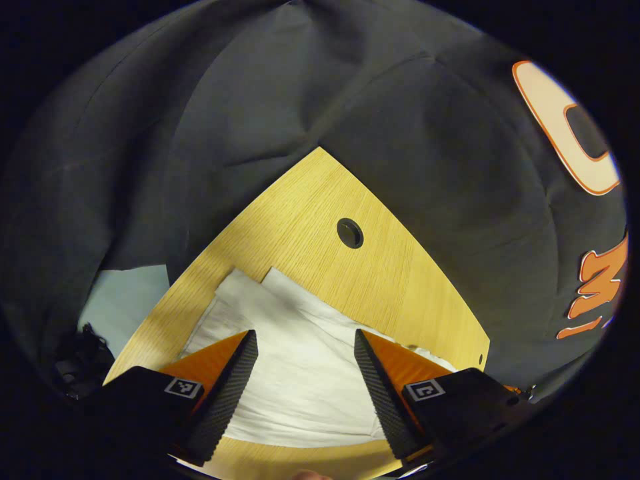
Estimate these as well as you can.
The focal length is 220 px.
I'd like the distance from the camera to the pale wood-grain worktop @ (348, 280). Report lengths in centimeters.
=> roughly 31.3 cm
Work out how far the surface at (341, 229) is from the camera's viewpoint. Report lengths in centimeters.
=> roughly 35.2 cm
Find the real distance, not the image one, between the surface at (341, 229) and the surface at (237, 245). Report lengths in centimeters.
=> roughly 17.8 cm
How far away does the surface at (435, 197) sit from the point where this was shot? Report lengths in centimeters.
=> roughly 37.4 cm
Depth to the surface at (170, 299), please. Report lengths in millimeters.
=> roughly 169 mm
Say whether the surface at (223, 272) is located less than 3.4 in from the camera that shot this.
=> no
